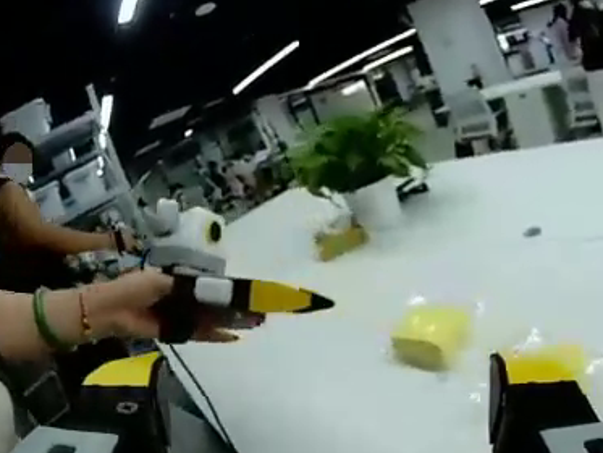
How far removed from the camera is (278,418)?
16.75 inches

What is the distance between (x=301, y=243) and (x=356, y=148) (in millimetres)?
396

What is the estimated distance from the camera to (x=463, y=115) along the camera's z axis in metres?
3.237

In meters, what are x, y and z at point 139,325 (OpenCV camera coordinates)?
(-0.161, 0.099, 0.303)

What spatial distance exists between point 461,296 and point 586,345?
23.2cm

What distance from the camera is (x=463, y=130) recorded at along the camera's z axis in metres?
3.314

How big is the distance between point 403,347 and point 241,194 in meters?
5.607

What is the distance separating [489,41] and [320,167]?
534.2cm

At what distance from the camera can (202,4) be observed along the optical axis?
3.035 meters

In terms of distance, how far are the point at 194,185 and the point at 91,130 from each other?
3.616 metres

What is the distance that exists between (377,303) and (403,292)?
0.052m

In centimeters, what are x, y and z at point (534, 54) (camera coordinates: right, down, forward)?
(355.1, -263.8, 387.0)

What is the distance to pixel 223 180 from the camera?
5.835 metres

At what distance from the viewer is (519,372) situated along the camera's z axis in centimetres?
7.3

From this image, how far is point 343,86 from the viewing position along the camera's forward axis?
519.6 centimetres

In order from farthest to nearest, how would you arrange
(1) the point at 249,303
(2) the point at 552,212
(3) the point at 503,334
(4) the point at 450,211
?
(4) the point at 450,211, (2) the point at 552,212, (3) the point at 503,334, (1) the point at 249,303

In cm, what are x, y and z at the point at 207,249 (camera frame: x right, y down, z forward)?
(-9.7, 2.5, 34.3)

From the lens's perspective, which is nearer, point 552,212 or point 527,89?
point 552,212

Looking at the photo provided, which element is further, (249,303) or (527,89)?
(527,89)

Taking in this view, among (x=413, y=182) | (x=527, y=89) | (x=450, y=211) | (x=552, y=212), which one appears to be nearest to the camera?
(x=552, y=212)

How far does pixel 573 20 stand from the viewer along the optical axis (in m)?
1.631

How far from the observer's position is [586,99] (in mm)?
1949
